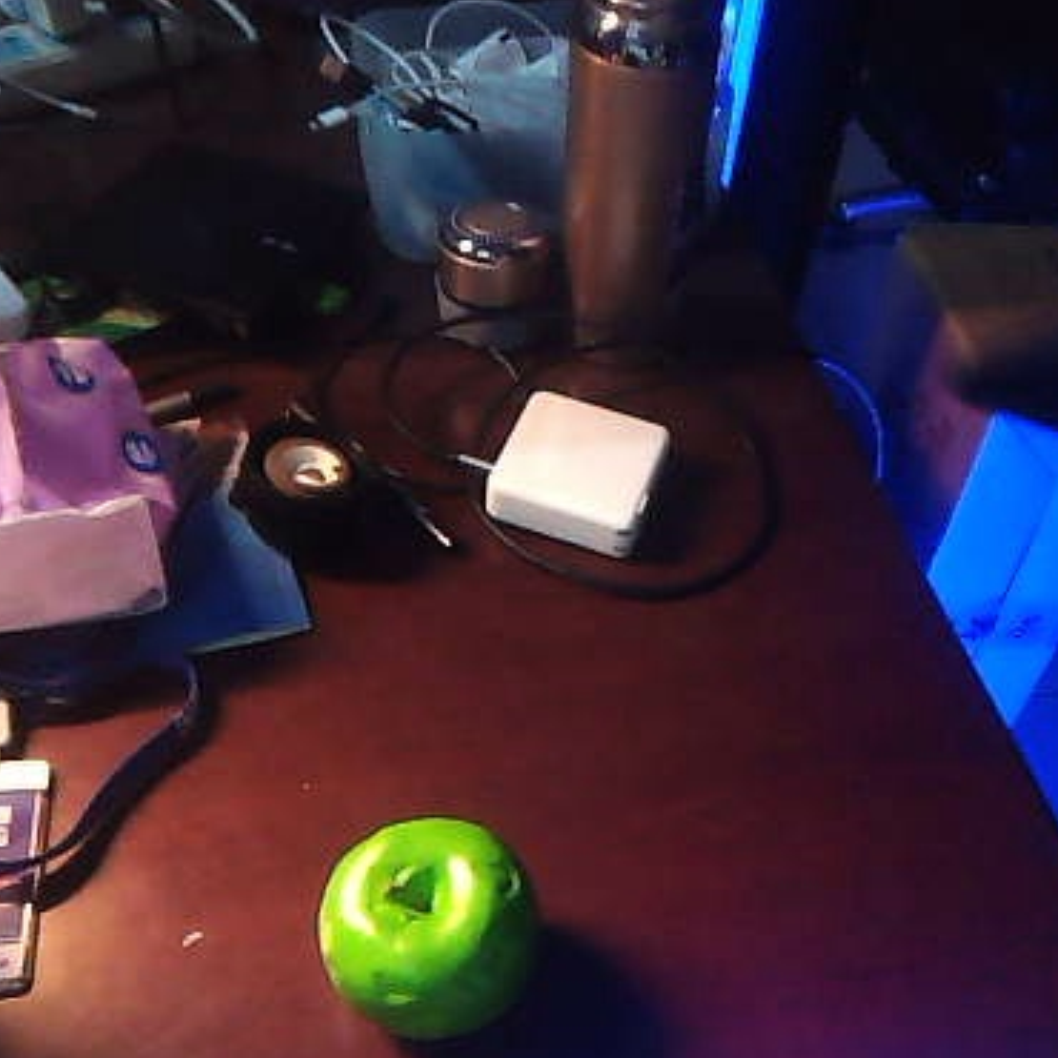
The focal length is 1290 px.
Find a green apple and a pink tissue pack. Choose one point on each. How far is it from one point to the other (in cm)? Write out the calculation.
Green apple: pixel (424, 910), depth ≈ 46.9 cm
Pink tissue pack: pixel (30, 467), depth ≈ 55.3 cm
Difference across the image ≈ 24.7 cm
Depth difference = 55.3 − 46.9 = 8.4 cm
Straight-line distance = √(difference across the image² + depth difference²) = √(24.7² + 8.4²) = 26.1 cm
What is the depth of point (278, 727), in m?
0.593
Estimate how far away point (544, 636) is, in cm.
63.6
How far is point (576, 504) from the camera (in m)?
0.651
